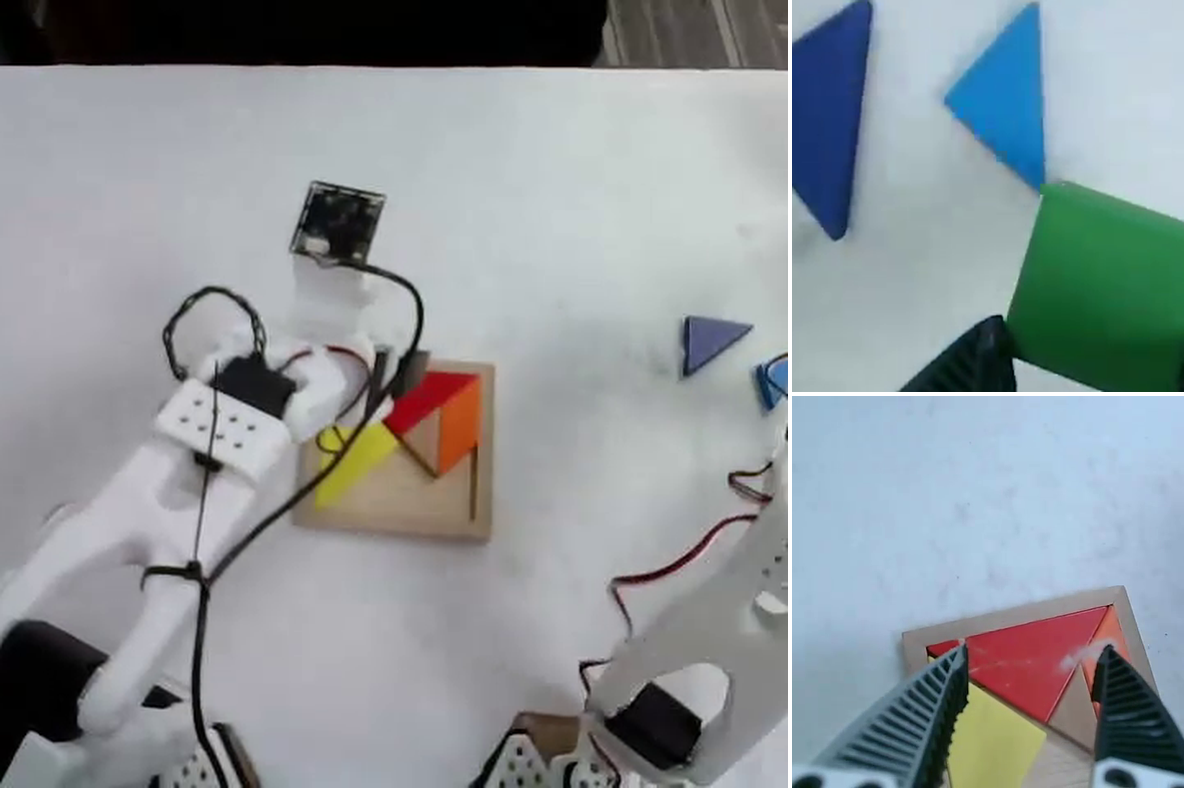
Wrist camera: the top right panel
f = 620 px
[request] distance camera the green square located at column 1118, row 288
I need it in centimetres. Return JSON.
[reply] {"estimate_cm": 11.6}
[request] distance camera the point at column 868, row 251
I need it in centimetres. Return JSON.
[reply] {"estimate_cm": 18.8}
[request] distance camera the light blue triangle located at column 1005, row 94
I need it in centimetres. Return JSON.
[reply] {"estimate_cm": 15.9}
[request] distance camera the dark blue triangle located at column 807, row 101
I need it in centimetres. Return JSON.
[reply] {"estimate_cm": 17.2}
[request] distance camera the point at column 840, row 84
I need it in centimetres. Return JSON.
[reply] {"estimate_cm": 16.9}
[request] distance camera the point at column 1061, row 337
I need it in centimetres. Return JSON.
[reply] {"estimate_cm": 12.2}
